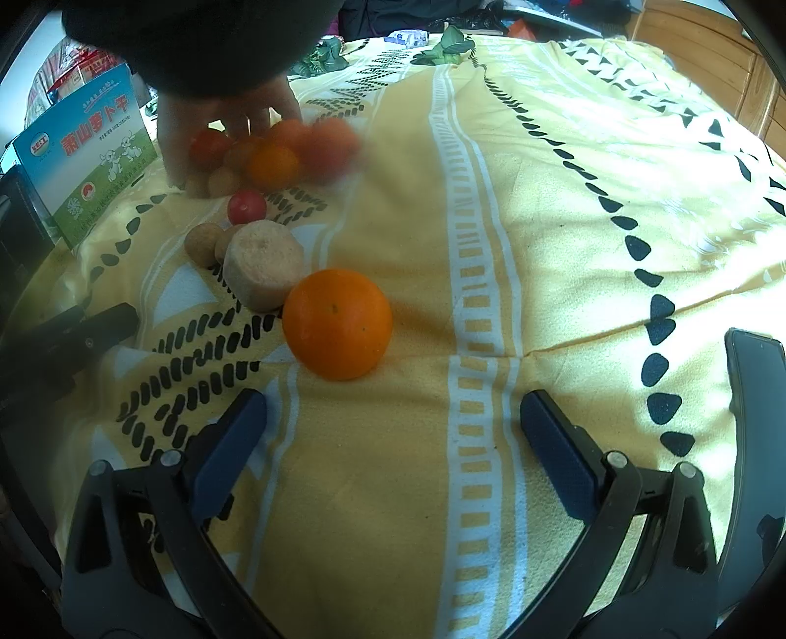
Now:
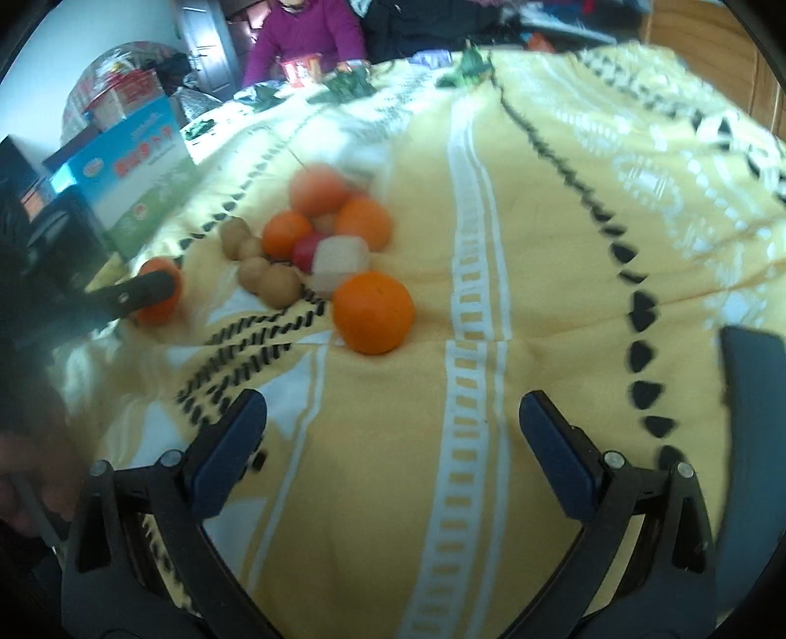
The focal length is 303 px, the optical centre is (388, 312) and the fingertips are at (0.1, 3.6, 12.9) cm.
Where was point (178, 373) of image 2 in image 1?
[122, 389]
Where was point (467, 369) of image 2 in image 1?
[473, 389]
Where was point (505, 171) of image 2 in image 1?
[497, 148]
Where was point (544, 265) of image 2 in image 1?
[556, 258]
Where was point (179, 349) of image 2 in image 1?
[126, 350]
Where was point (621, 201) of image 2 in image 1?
[624, 191]
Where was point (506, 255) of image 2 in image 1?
[510, 242]
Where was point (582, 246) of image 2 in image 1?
[593, 237]
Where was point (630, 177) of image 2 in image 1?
[628, 166]
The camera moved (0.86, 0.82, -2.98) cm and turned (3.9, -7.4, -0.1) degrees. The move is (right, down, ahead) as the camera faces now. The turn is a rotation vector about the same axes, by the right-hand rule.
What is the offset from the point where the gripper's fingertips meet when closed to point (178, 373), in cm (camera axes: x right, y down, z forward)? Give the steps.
In image 1: (122, 389)
Lens distortion: too large to triangulate
Depth ≈ 12.6 cm
Right of the camera ≈ -10.8 cm
Down from the camera ≈ 3.2 cm
From the fingertips = (right, down, depth) - fingertips = (-10.8, 3.2, 12.6) - (0.1, 3.6, 12.9) = (-10.9, -0.4, -0.3) cm
Between the fingers? no
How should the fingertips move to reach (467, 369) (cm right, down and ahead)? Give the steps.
In image 1: (473, 389)
Lens distortion: small
Corrected for the turn = (473, 389) rotated by (-3.9, 7.4, 0.1) degrees = (519, 416)
Shift in x = 519 - 467 = 52 px
Pixels from centre = 519 - 388 = 131 px
Depth = (focal length * move right - pixels from centre * move ahead) / shift = (303 * 0.86 - 131 * (-2.98)) / 52 = (260.58 - (-390.38)) / 52 = 650.96 / 52 = 12.5 cm
Right of the camera = (x - centre x) * depth / focal length = (467 - 388) * 12.5 / 303 = 3.3 cm
Down from the camera = (y - centre y) * depth / focal length = (369 - 312) * 12.5 / 303 = 2.4 cm
From the fingertips = (right, down, depth) - fingertips = (3.3, 2.4, 12.5) - (0.1, 3.6, 12.9) = (3.2, -1.2, -0.4) cm
Between the fingers? maybe
